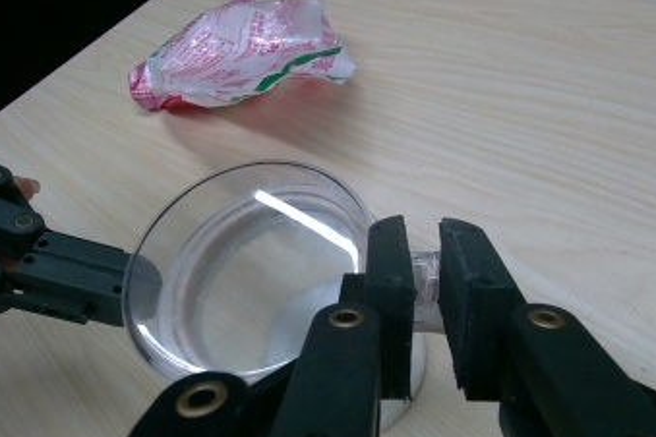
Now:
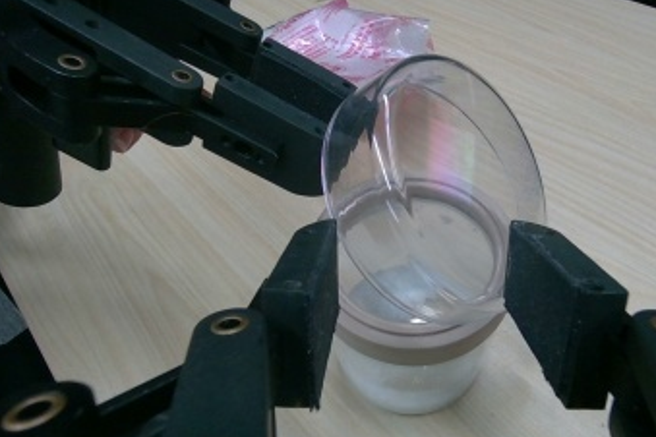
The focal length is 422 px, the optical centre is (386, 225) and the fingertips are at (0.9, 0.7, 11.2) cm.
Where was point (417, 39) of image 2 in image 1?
[310, 19]
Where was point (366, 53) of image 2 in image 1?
[264, 47]
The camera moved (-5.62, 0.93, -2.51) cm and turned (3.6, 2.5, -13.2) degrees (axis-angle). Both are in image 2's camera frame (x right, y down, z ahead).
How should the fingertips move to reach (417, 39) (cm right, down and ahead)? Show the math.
Same point in image 1: (310, 19)
Lens distortion: small
Without the rotation = (310, 19) rotated by (-3.6, -2.5, 13.2) degrees = (339, 36)
Parallax in x = 339 - 417 = -78 px
Pixels from centre = 339 - 386 = -47 px
Depth = (focal length · move right - pixels from centre · move ahead) / parallax = (422 · (-5.62) - (-47) · (-2.51)) / (-78) = (-2371.64 - 117.97) / (-78) = -2489.61 / (-78) = 31.9 cm
Right of the camera = (x - centre x) · depth / focal length = (417 - 386) · 31.9 / 422 = 2.3 cm
Down from the camera = (y - centre y) · depth / focal length = (39 - 225) · 31.9 / 422 = -14.1 cm
Offset = (right, down, depth) - fingertips = (2.3, -14.1, 31.9) - (0.9, 0.7, 11.2) = (1.4, -14.8, 20.7) cm
Would closing now pinch that exact spot? no
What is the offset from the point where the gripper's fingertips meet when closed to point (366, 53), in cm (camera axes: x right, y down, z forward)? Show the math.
Same point in image 1: (264, 47)
Lens distortion: small
Without the rotation = (264, 47) rotated by (-3.6, -2.5, 13.2) degrees = (288, 51)
Parallax in x = 288 - 366 = -78 px
Pixels from centre = 288 - 386 = -98 px
Depth = (focal length · move right - pixels from centre · move ahead) / parallax = (422 · (-5.62) - (-98) · (-2.51)) / (-78) = (-2371.64 - 245.98) / (-78) = -2617.62 / (-78) = 33.6 cm
Right of the camera = (x - centre x) · depth / focal length = (366 - 386) · 33.6 / 422 = -1.6 cm
Down from the camera = (y - centre y) · depth / focal length = (53 - 225) · 33.6 / 422 = -13.7 cm
Offset = (right, down, depth) - fingertips = (-1.6, -13.7, 33.6) - (0.9, 0.7, 11.2) = (-2.5, -14.4, 22.4) cm
Would closing now pinch that exact spot? no
